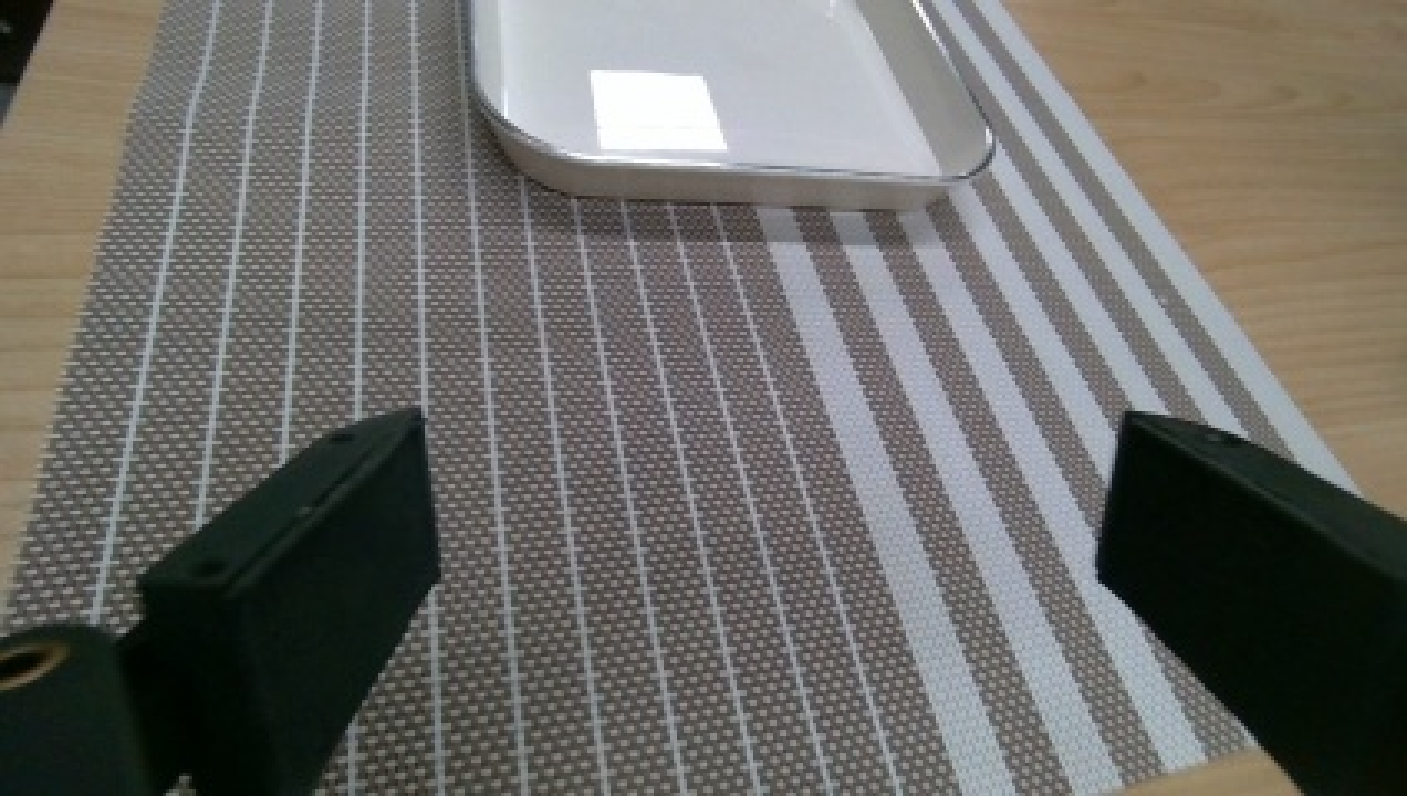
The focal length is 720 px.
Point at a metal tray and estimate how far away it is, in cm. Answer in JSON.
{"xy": [715, 101], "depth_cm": 22.4}
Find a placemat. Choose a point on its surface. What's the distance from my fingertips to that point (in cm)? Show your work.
Where the fingertips would meet: at (765, 446), depth ≈ 11.4 cm
Placemat: at (774, 406), depth ≈ 16.7 cm
Forward = object depth − fingertip depth = 16.7 − 11.4 = 5.3 cm
Right of the fingertips ≈ 0.7 cm
Down from the fingertips ≈ -0.6 cm
Distance = √(forward² + right² + down²) = √(5.3² + 0.7² + (-0.6)²) = 5.4 cm
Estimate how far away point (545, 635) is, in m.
0.129
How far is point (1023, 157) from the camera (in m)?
0.249
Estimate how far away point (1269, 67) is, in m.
0.340
